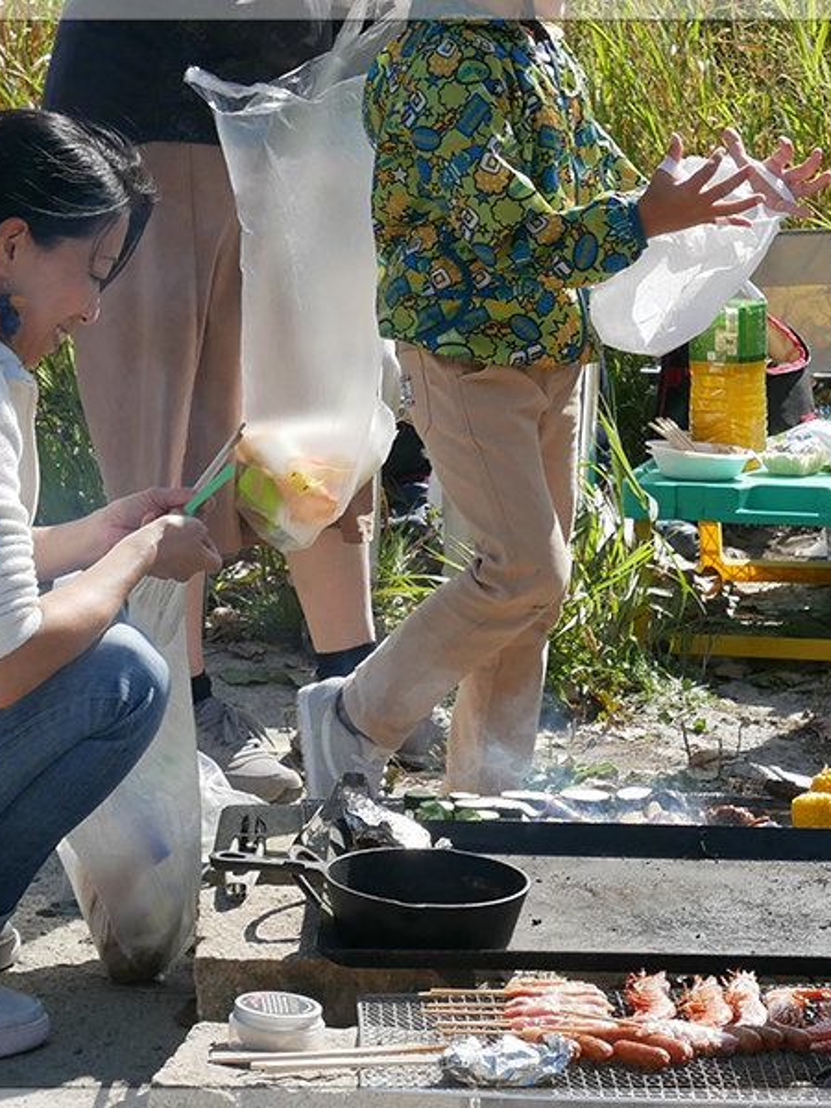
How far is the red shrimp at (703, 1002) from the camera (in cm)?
268.4
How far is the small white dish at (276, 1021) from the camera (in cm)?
258.8
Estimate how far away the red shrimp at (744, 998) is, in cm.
269.1
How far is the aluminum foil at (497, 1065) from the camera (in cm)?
245.7
